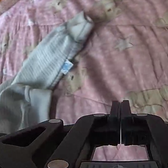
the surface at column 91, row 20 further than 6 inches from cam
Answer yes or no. Yes.
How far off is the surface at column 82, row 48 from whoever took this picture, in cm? 32.7 centimeters.
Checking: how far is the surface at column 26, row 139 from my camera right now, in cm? 8.2 centimeters.
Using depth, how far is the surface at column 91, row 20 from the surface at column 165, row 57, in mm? 156 millimeters.
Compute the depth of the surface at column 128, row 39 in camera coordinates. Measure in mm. 277 millimeters.
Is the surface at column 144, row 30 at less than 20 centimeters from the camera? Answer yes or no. No.
